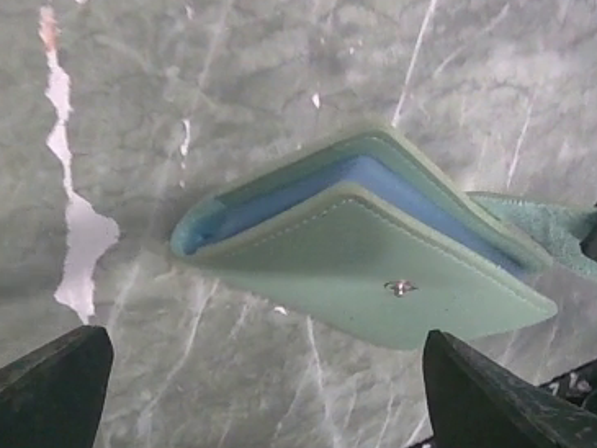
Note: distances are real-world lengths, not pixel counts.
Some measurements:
Operator: how far pixel [560, 321] from pixel [542, 373]
Robot: 3.1 cm
Operator: Let me know the depth of pixel [560, 321].
Robot: 34.4 cm
Operator: If I'm looking through this camera, how far away is pixel [517, 396]?
Robot: 10.1 cm
Operator: Give the depth of pixel [385, 425] relative to the camera.
Robot: 28.2 cm
Operator: distance camera pixel [208, 337]
Robot: 21.6 cm
Operator: Please report the distance between the lens and pixel [8, 339].
Robot: 17.8 cm
